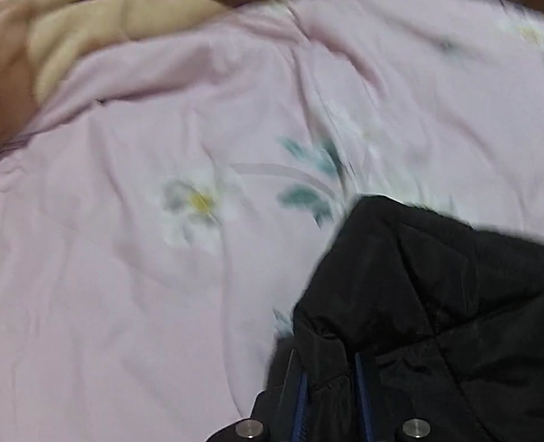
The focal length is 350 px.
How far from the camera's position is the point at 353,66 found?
1.470 feet

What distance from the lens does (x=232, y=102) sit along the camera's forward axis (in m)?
0.422

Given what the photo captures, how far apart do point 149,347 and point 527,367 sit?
0.811 ft

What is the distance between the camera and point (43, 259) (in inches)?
12.21

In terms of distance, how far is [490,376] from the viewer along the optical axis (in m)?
0.127

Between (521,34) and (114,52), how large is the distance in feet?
2.809

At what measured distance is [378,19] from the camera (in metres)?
0.507

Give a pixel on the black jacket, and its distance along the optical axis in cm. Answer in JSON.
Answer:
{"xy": [540, 354], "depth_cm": 12.2}

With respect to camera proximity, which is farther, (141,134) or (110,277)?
(141,134)

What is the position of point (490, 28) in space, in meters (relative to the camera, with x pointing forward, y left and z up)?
(0.607, -0.460, 0.461)

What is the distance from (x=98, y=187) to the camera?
0.351 m

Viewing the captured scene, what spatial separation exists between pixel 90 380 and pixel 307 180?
24.9 centimetres

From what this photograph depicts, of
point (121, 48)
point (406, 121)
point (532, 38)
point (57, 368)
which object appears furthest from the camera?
point (532, 38)

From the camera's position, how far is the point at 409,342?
0.447 feet

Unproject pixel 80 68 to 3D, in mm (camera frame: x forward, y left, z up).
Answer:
(461, 305, 243)

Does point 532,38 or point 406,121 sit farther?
point 532,38

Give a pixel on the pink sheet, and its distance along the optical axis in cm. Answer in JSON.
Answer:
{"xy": [137, 297], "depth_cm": 27.2}

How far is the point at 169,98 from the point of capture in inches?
17.89

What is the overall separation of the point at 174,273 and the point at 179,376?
0.083 metres
